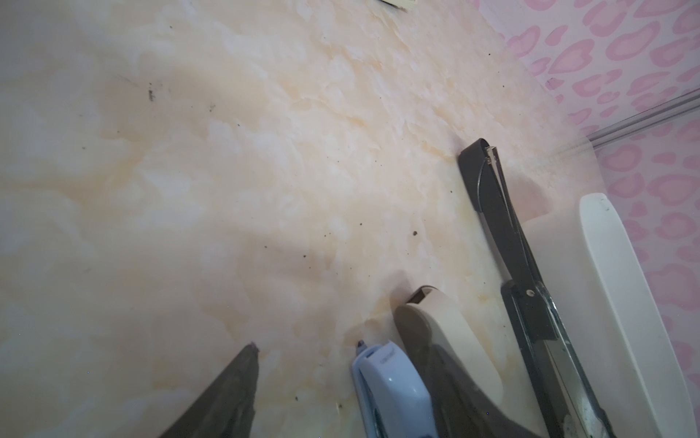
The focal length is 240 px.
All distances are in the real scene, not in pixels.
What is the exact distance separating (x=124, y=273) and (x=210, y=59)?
11.5cm

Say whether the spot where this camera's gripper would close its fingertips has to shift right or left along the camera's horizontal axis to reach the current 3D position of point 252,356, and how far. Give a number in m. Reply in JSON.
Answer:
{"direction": "left", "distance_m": 0.031}

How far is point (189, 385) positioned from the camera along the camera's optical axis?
100mm

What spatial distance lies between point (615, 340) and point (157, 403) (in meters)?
0.315

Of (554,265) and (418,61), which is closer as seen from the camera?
(554,265)

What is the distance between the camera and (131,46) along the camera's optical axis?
0.120m

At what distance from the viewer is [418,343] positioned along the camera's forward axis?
0.498ft

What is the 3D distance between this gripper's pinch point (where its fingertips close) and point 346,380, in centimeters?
5.3

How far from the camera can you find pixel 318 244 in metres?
0.147

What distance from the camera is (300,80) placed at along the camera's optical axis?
173mm

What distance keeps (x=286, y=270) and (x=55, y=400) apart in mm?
88

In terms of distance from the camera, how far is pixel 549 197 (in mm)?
382

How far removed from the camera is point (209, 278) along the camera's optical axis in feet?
0.371

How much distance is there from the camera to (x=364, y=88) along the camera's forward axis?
208 millimetres

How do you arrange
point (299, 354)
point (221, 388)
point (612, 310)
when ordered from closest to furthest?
point (221, 388) → point (299, 354) → point (612, 310)

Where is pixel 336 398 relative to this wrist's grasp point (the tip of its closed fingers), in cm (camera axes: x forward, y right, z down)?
(3.6, -0.1, 3.8)

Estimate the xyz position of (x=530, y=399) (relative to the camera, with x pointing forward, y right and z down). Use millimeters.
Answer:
(221, 171, 152)

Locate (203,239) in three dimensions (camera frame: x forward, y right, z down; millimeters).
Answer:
(116, -65, 9)

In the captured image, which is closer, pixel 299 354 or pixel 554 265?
pixel 299 354

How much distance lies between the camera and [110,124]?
0.353 ft

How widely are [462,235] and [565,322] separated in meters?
0.119

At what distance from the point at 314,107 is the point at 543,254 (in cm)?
25.2

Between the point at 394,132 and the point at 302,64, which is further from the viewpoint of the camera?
the point at 394,132

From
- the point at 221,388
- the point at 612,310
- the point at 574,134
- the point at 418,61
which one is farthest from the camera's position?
the point at 574,134

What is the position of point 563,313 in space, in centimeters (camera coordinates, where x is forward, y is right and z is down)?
(22.6, 20.6, 8.2)

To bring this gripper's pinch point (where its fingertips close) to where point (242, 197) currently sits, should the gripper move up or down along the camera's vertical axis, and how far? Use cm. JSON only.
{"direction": "up", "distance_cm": 6.1}
